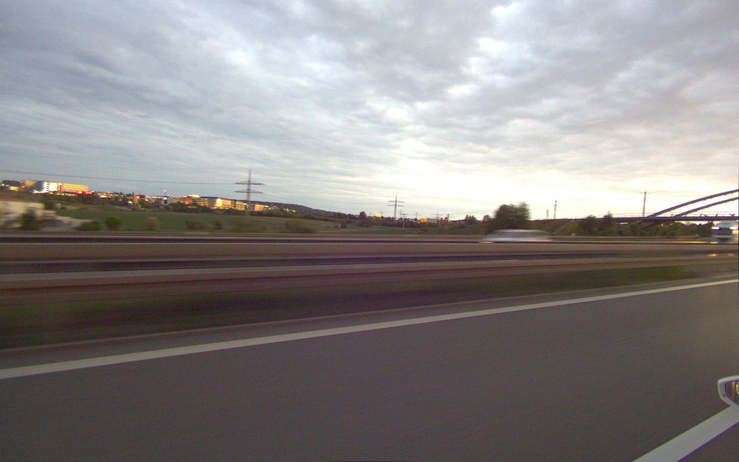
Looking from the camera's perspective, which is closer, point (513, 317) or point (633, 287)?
point (513, 317)

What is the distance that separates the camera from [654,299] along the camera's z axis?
9.18 meters

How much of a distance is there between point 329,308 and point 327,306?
0.07 meters

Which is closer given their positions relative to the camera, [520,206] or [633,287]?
[633,287]

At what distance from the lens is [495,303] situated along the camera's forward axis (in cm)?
817

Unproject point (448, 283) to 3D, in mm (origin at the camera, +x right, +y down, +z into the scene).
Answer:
(1783, 1114, 8813)

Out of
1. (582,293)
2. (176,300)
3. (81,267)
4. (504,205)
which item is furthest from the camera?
(504,205)

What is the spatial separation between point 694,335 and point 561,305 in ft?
8.13

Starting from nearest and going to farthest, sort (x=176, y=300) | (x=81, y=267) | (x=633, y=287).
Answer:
1. (x=176, y=300)
2. (x=81, y=267)
3. (x=633, y=287)

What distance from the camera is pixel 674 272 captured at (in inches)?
558

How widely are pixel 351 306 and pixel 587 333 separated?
391cm

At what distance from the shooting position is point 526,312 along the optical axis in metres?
7.35

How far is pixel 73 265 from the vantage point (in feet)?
23.6

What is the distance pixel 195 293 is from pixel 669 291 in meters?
12.0

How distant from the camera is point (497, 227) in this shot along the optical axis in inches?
2736

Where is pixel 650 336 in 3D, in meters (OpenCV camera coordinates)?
(4.19, 1.49, 5.71)

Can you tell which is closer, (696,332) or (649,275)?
(696,332)

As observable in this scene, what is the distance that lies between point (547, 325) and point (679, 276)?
1103cm

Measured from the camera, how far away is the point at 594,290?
33.7ft

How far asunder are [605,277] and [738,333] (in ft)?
20.0

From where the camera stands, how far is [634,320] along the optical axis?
22.7 ft

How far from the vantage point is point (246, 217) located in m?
45.5

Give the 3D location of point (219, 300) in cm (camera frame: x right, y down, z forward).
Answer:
(-254, 105, 628)
